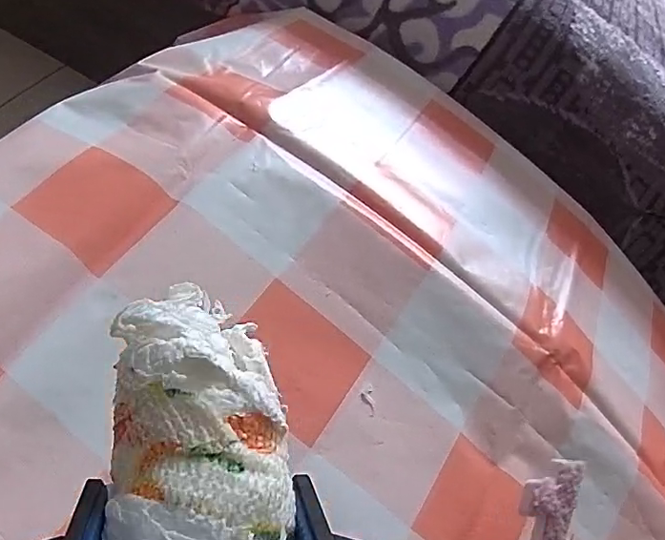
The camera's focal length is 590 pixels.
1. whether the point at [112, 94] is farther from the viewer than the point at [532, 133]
no
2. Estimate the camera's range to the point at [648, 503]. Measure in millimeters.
292
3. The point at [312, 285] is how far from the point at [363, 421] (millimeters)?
67
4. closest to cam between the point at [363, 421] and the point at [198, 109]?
point at [363, 421]
